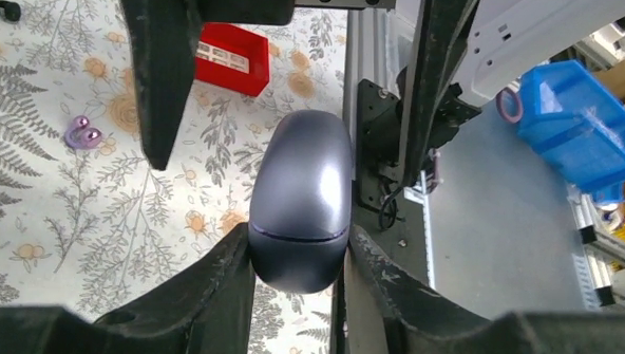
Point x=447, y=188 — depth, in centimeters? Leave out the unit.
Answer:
64.0
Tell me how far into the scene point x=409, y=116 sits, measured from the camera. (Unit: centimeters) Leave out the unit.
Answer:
14.4
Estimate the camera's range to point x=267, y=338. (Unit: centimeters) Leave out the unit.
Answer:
39.8
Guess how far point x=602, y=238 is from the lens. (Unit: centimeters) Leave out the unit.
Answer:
79.6
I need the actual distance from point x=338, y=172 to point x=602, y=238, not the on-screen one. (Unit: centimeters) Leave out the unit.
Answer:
84.3
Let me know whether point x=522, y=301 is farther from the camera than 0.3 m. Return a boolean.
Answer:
True
